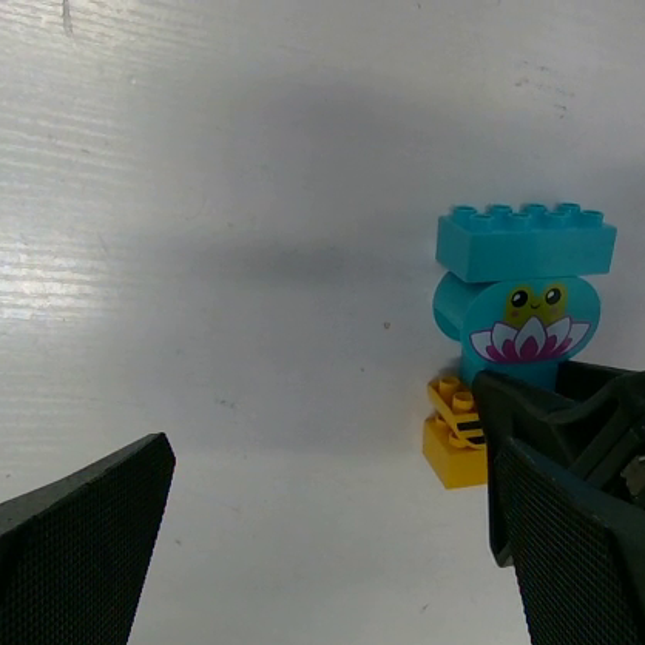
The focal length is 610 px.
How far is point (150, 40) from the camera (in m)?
0.195
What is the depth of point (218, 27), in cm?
19.8
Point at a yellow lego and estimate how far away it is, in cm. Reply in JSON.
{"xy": [455, 454], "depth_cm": 26.3}
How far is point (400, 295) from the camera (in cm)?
25.6
